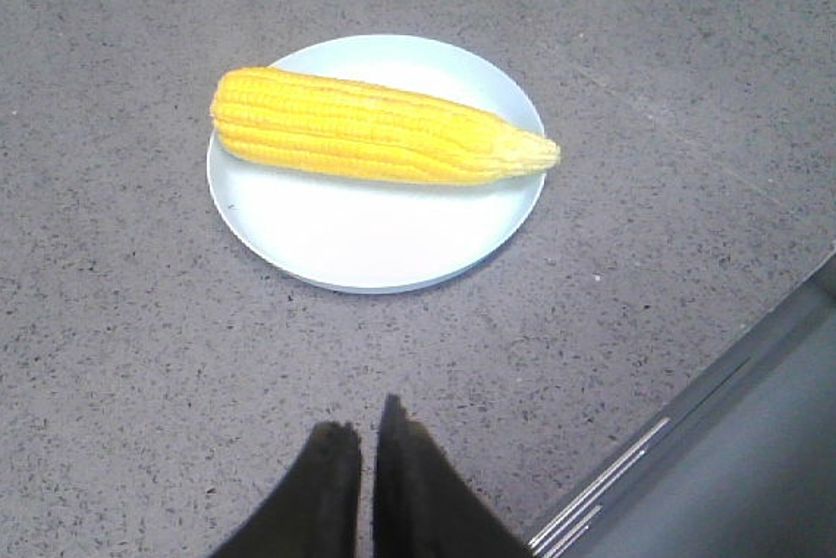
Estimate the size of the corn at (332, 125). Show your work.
Physical size ~ 18.0 cm
Edges: (211, 106), (556, 162)
Size in the image = sqrt((556 - 211)**2 + (162 - 106)**2) = 350 px
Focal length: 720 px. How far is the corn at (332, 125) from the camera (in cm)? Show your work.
Depth = focal length * physical size / size in the image = 720 * 18.0 / 350 = 37.0 cm
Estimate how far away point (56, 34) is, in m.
0.49
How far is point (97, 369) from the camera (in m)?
0.35
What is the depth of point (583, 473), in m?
0.31
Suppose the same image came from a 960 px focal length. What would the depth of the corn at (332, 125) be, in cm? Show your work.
Depth = focal length * physical size / size in the image = 960 * 18.0 / 350 = 49.4 cm
